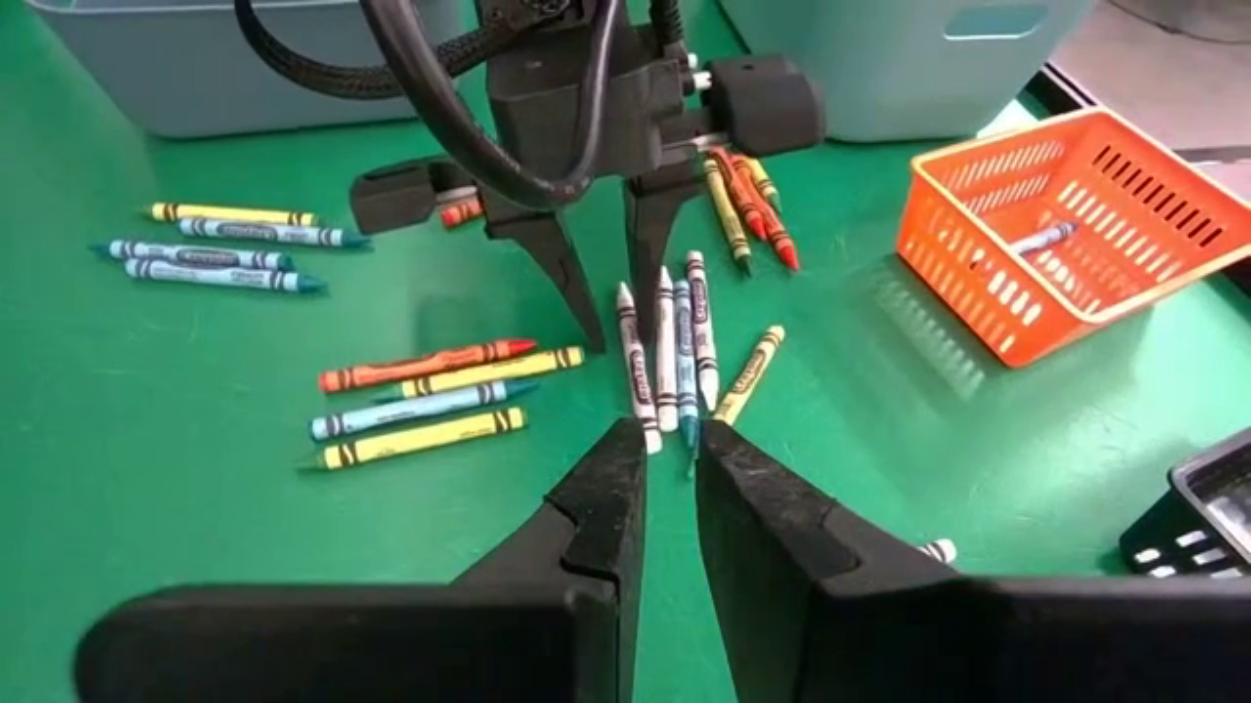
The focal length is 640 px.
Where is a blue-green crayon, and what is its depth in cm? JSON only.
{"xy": [497, 391], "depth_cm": 27.2}
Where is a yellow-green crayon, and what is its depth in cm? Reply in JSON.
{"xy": [554, 360], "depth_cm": 28.4}
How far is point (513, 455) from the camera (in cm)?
26.1
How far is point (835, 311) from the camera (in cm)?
32.6
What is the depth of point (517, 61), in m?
0.204
